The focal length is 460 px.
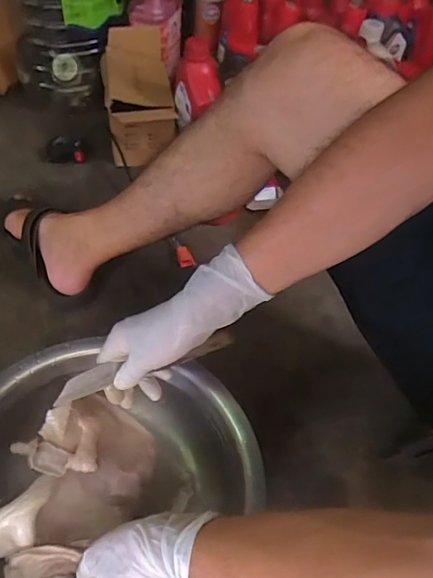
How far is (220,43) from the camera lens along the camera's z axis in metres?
1.091

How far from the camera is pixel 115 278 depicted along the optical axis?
0.765 meters

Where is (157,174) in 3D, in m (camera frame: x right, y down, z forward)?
(-0.075, -0.142, 0.581)

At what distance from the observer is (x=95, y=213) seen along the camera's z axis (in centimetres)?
64.3

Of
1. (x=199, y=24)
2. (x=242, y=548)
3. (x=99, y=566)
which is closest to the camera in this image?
(x=242, y=548)

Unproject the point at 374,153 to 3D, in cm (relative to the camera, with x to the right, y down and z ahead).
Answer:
(12.1, -10.4, 37.3)

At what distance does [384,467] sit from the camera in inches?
23.17

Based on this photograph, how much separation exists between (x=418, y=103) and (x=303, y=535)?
31.5cm

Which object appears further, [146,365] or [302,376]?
[302,376]

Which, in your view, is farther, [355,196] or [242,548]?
[355,196]

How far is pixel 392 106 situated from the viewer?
376 millimetres

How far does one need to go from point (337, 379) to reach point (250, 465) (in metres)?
0.259

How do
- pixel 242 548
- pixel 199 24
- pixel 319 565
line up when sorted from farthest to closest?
pixel 199 24 > pixel 242 548 > pixel 319 565

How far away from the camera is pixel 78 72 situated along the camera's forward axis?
1.040 metres

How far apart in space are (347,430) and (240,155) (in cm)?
36.9

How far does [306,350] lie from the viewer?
68.2 centimetres

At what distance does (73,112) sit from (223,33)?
39.5 centimetres

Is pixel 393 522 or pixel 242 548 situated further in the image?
pixel 242 548

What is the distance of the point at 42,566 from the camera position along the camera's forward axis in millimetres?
421

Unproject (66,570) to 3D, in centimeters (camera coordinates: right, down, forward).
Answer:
(-14.9, 28.0, 42.9)

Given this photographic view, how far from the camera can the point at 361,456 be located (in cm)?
58.5

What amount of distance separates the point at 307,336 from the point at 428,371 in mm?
246

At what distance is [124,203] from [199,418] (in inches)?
11.86
